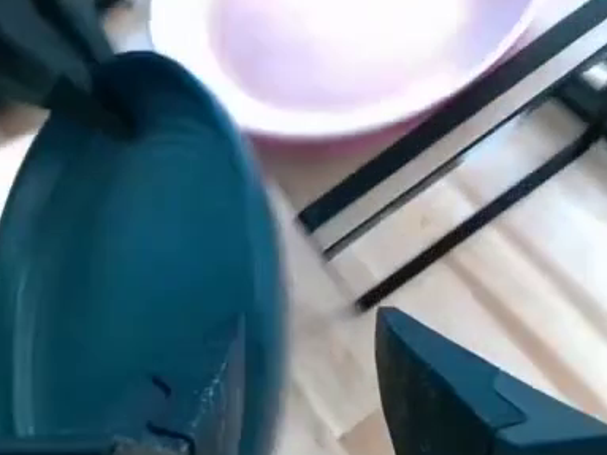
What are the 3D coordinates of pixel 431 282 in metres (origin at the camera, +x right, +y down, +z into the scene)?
(0.090, 0.040, 0.374)

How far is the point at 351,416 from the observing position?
355mm

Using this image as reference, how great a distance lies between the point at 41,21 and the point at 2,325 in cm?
13.2

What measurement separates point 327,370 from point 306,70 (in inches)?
8.16

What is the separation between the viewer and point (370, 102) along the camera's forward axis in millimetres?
251

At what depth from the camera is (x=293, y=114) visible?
246 millimetres

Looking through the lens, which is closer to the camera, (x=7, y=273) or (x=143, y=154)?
(x=143, y=154)

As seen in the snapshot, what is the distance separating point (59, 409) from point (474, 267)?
0.283 m

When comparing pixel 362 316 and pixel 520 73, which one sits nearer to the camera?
pixel 520 73

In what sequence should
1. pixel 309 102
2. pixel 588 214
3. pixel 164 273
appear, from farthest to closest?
pixel 588 214, pixel 309 102, pixel 164 273

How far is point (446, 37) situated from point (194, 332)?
0.192 m

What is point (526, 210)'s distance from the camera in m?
0.377

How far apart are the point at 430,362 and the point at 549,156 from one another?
13.78 inches

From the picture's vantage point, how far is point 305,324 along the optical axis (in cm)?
38.2

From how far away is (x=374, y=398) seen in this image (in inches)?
14.01

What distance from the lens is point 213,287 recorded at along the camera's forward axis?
6.35 inches

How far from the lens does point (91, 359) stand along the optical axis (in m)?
0.195

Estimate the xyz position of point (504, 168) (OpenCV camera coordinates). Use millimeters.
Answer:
(146, -43, 390)

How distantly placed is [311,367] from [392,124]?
21.1 cm

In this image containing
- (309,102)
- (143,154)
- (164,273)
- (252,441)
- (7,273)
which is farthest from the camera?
(309,102)

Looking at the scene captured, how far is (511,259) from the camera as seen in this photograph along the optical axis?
0.368 metres

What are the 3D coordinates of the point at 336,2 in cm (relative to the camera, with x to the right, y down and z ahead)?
(1.8, -12.3, 28.8)

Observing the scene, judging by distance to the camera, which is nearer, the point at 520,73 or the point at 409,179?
the point at 520,73
